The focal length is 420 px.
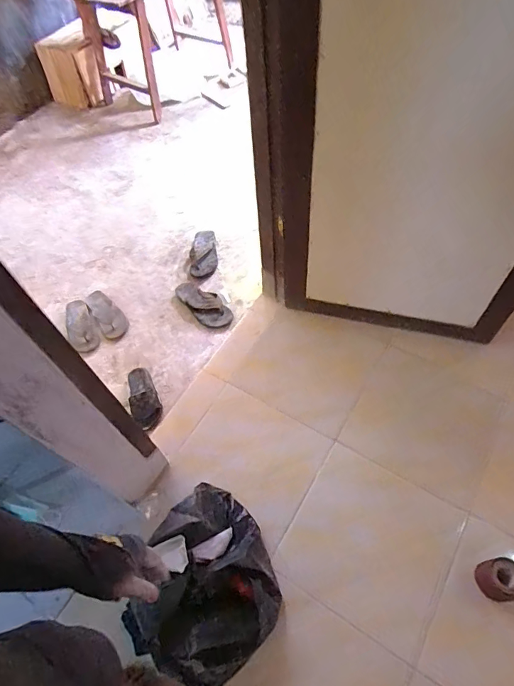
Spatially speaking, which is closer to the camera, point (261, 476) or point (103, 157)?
point (261, 476)

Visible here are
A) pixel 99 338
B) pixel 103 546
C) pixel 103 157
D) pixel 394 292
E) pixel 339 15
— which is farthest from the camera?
pixel 103 157

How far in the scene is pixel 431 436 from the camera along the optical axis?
1264mm

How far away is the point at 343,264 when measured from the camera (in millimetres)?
1399

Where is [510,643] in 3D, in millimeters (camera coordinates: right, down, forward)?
(568, 673, 940)

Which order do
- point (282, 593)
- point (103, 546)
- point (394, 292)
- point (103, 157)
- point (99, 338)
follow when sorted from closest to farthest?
point (103, 546), point (282, 593), point (394, 292), point (99, 338), point (103, 157)

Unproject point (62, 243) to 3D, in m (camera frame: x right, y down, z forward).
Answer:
(-0.872, -0.445, 1.880)

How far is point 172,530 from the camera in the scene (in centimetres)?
109.4

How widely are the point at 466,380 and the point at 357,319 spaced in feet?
1.30

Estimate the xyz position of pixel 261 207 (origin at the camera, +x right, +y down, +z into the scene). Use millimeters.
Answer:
(15, -430, 1333)

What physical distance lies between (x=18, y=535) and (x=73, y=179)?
2081 mm

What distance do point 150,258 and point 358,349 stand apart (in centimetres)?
94.7

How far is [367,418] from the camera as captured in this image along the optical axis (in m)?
1.33

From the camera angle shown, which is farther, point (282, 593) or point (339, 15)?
point (282, 593)

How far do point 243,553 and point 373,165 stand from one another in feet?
3.54

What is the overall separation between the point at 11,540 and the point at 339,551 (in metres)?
0.89

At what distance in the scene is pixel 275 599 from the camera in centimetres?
100.6

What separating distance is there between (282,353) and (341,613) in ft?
2.60

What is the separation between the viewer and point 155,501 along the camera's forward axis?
1224mm

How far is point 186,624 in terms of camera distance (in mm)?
949

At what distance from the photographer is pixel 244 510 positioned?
1156 millimetres

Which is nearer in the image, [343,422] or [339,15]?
[339,15]

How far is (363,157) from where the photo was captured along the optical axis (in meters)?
1.13
